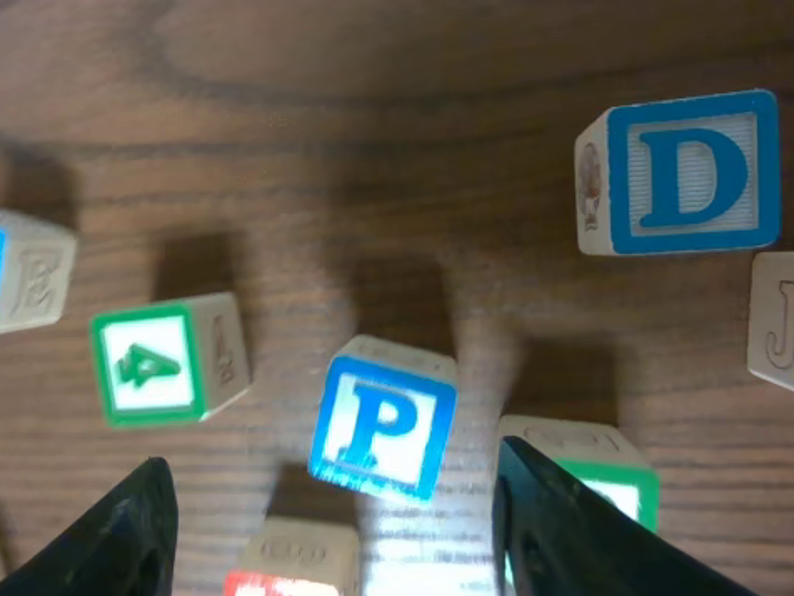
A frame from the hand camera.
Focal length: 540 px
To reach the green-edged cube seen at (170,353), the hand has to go left.
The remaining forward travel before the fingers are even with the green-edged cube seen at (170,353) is 4.6 cm.
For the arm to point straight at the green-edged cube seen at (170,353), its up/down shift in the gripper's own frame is 0.2 cm up.
